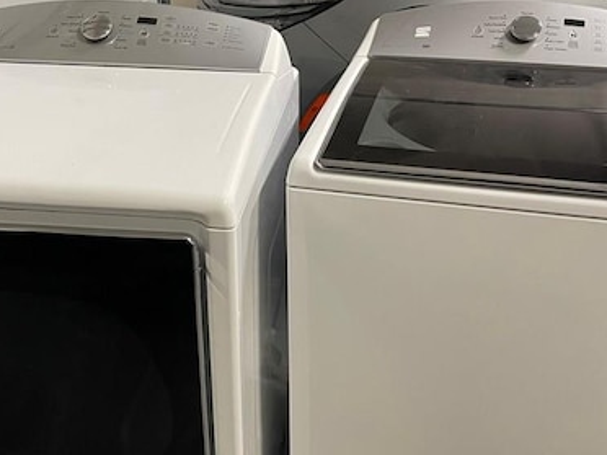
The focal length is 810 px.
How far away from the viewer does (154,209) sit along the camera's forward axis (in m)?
1.02

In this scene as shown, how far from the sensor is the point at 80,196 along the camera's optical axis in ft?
3.39

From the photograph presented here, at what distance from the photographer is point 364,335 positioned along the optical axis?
3.91 ft

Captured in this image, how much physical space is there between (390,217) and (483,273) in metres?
0.15

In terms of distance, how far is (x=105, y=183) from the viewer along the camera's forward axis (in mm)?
1039

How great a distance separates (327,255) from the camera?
3.75 feet

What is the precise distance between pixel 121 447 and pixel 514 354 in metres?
0.59

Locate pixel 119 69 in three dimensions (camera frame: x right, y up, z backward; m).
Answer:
(-0.32, 0.28, -1.41)

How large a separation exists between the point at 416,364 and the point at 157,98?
0.57m

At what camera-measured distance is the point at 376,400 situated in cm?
125

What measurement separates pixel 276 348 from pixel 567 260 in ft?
1.86

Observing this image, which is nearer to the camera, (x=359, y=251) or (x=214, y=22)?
(x=359, y=251)

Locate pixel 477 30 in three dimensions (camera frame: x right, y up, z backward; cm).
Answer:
(32, 37, -150)

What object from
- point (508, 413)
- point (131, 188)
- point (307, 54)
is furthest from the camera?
point (307, 54)

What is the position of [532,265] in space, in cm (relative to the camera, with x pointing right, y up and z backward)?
(31, -5, -110)

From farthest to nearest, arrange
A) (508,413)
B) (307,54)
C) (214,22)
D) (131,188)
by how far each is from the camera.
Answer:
1. (307,54)
2. (214,22)
3. (508,413)
4. (131,188)

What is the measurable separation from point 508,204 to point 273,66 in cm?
53

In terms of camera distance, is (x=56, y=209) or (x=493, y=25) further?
(x=493, y=25)

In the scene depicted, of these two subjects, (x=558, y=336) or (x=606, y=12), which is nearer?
(x=558, y=336)

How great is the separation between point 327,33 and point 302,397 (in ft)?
4.49

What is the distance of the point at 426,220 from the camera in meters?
1.10

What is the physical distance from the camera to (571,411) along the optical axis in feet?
3.94

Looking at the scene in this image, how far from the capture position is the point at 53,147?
3.71 ft
